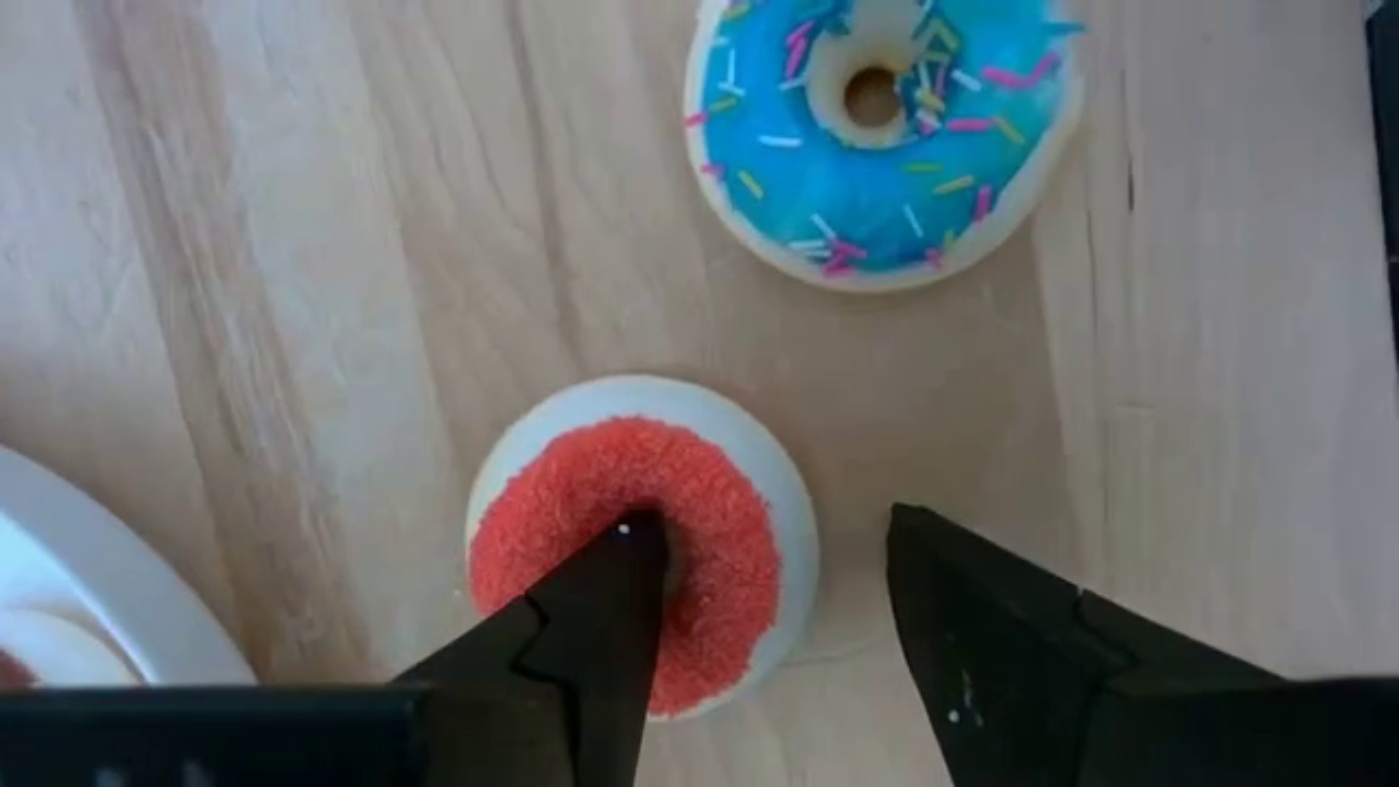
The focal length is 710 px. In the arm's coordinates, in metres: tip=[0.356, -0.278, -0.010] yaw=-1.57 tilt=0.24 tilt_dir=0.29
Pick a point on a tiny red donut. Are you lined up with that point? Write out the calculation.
Tiny red donut: pixel (711, 525)
Where the gripper would land: (770, 523)
Error right in the picture ≈ -0.008 m
Error up in the picture ≈ 0.003 m
Picture right, in the arm's axes = (cos(yaw), sin(yaw)) = (cos(-1.57), sin(-1.57)) = (0.001, -1.000)
Picture up, in the arm's axes = (-sin(yaw), cos(yaw)) = (1.000, 0.001)
Move = error right × picture right + error up × picture up = -0.008 × (0.001, -1.000) + 0.003 × (1.000, 0.001) = (0.003, 0.008) m
Goal = tip + move = (0.356, -0.278) + (0.003, 0.008) = (0.359, -0.270) m
Length of the move = √(0.003² + 0.008²) = 0.009 m
Lined up (within 0.02 m)? 0.009 < 0.02, so yes
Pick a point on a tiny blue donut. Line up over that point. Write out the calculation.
Tiny blue donut: pixel (875, 119)
Where the gripper would land: (770, 523)
Error right in the picture ≈ 0.014 m
Error up in the picture ≈ 0.059 m
Picture right, in the arm's axes = (cos(yaw), sin(yaw)) = (cos(-1.57), sin(-1.57)) = (0.001, -1.000)
Picture up, in the arm's axes = (-sin(yaw), cos(yaw)) = (1.000, 0.001)
Move = error right × picture right + error up × picture up = 0.014 × (0.001, -1.000) + 0.059 × (1.000, 0.001) = (0.059, -0.014) m
Goal = tip + move = (0.356, -0.278) + (0.059, -0.014) = (0.415, -0.292) m
Length of the move = √(0.059² + (-0.014)²) = 0.061 m
Lined up already (within 0.02 m)? 0.061 ≥ 0.02, so no
